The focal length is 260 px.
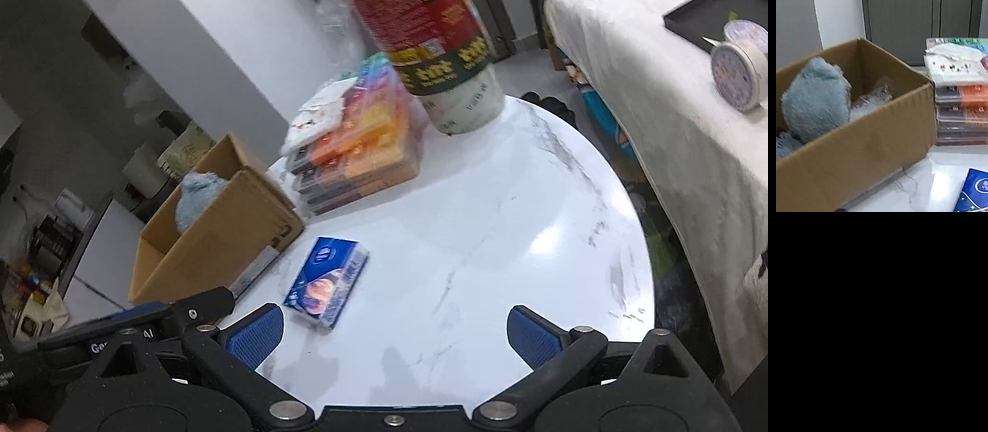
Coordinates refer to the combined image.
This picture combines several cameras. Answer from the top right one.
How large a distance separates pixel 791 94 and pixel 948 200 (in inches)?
8.02

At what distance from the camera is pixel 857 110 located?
30.7cm

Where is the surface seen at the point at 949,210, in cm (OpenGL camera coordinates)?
(6.7, -10.4, -23.8)

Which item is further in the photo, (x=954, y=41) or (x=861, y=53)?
(x=954, y=41)

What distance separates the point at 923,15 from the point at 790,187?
170.6cm

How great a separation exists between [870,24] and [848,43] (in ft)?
5.041

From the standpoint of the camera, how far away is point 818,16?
832 mm

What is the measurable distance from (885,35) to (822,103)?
5.406 ft

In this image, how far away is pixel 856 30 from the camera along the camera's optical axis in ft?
4.935

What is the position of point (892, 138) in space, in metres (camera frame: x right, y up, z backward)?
(0.010, -0.030, -0.237)

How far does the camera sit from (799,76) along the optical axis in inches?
11.41

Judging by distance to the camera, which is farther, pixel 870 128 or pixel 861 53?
pixel 861 53

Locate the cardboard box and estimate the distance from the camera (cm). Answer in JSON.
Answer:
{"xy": [838, 157], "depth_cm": 21.0}

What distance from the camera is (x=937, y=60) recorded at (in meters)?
0.345

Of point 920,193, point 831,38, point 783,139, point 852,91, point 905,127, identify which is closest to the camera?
point 905,127

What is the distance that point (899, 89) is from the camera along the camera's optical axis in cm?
29.8

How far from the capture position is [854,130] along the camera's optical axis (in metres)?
0.211

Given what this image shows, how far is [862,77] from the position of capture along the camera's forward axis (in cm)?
37.8
